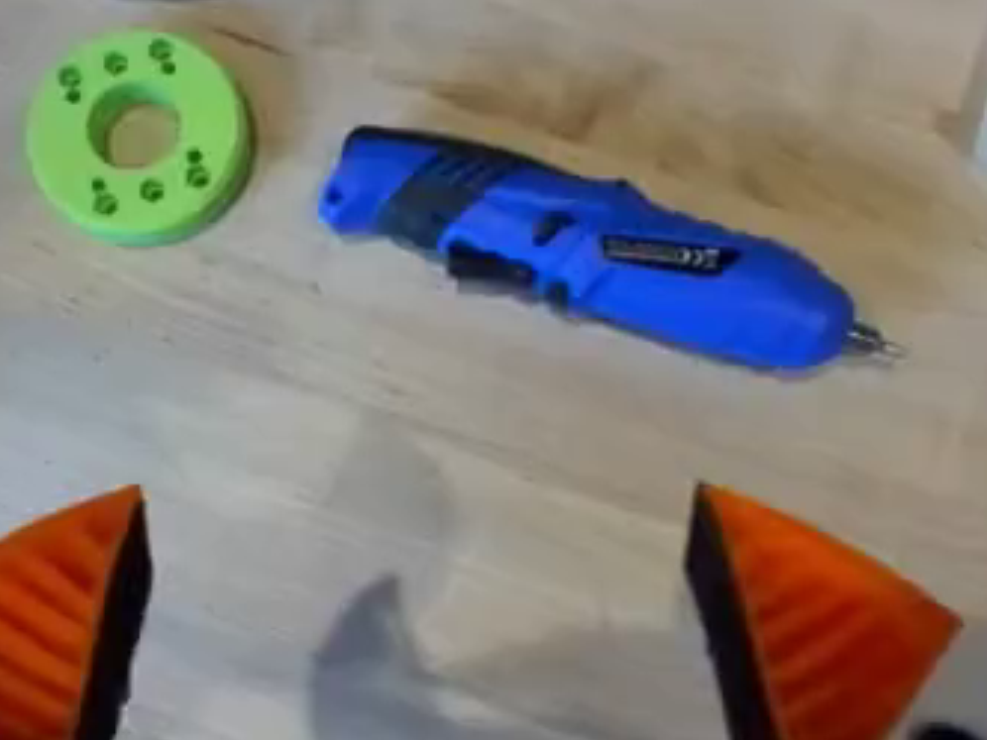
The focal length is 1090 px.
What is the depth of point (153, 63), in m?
0.443
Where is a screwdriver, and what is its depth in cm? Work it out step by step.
Pixel: (584, 236)
Edge pixels: (333, 166), (880, 340)
Size in the image = √((880 - 333)² + (340 - 166)²) = 574 px
Physical size ≈ 22.4 cm
Distance from the camera = focal length × physical size / size in the image = 1090 × 22.4 / 574 = 42.5 cm
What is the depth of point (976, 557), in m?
0.418
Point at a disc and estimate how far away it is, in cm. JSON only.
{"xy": [144, 141], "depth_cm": 45.5}
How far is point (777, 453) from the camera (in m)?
0.427
